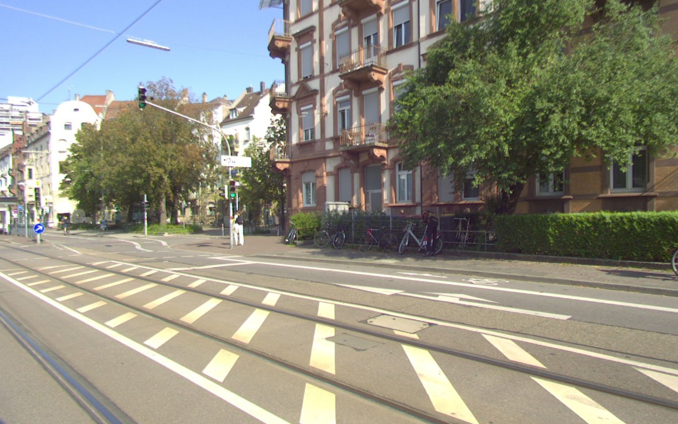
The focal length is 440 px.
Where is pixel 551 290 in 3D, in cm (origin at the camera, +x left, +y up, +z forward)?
(-395, -141, 810)

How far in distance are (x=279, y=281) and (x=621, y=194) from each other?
1163 cm

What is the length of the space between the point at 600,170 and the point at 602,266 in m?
5.97

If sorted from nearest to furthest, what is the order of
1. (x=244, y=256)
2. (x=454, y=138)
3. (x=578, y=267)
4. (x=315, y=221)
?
(x=578, y=267) < (x=454, y=138) < (x=244, y=256) < (x=315, y=221)

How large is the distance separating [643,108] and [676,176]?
5255 mm

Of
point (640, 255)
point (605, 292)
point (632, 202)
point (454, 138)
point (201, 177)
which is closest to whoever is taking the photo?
point (605, 292)

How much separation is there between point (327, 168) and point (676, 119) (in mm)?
17269

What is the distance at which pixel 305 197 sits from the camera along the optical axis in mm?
26873

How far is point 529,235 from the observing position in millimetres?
11700

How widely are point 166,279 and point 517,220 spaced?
9234 mm

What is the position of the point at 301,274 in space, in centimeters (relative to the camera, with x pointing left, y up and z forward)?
(95, -157, 1140)

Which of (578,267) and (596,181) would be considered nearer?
(578,267)

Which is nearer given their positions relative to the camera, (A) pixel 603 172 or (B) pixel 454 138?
(B) pixel 454 138

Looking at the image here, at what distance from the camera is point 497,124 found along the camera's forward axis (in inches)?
423

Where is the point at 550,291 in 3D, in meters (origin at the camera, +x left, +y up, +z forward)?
(-3.92, -1.43, 8.05)

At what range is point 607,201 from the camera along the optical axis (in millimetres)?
14647

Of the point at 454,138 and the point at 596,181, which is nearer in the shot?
the point at 454,138

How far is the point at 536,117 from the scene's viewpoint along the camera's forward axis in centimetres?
1074

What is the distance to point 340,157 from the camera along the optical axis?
24214mm

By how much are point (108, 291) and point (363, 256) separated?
7.91m

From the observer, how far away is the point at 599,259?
33.8 ft

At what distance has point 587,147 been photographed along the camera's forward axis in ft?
34.1

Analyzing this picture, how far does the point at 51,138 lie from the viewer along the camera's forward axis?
73.3 m
